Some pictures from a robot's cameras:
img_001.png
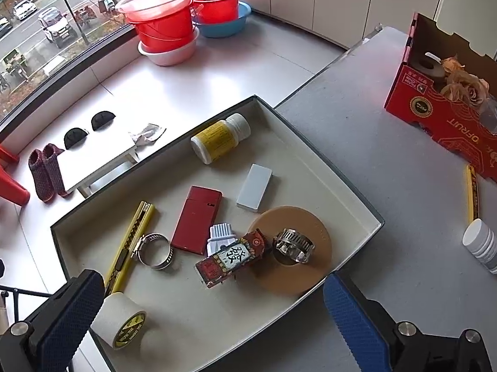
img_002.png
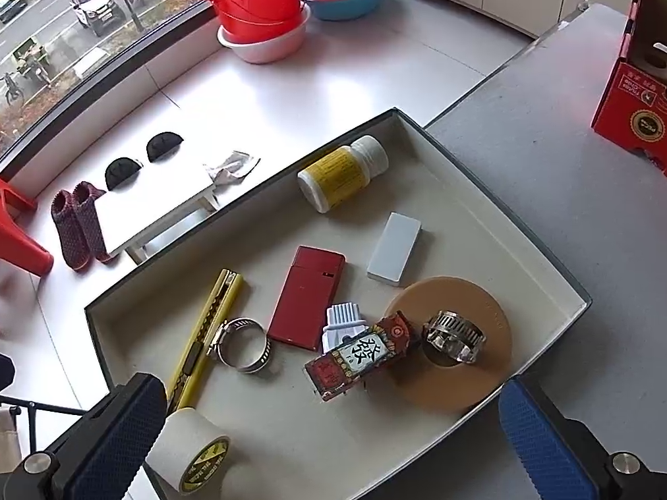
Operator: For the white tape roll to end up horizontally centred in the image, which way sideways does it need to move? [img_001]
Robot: right
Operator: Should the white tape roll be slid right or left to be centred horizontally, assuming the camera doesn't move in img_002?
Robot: right
